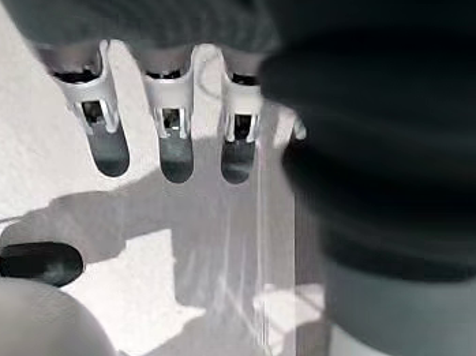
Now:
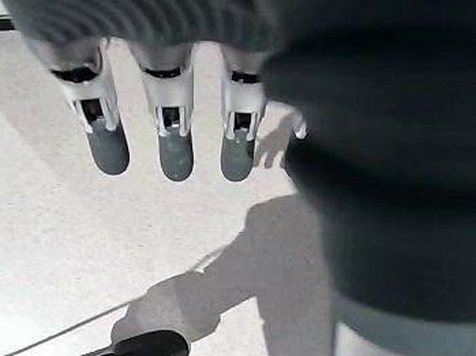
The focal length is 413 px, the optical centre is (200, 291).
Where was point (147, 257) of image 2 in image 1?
[52, 166]
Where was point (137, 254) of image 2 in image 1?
[40, 160]
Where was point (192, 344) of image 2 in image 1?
[89, 265]
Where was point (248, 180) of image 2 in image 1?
hidden
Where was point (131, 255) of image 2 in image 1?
[34, 160]
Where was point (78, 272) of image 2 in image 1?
out of view
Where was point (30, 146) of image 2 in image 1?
out of view
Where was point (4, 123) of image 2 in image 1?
out of view
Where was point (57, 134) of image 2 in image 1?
out of view
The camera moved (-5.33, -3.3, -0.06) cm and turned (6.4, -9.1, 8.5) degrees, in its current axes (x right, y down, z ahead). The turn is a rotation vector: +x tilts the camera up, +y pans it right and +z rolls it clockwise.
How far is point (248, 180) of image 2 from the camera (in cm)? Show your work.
Match in image 1: hidden, so can't triangulate
Depth ≈ 70.4 cm
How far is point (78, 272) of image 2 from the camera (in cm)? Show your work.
Match in image 1: out of view, so can't triangulate
Depth ≈ 64.9 cm
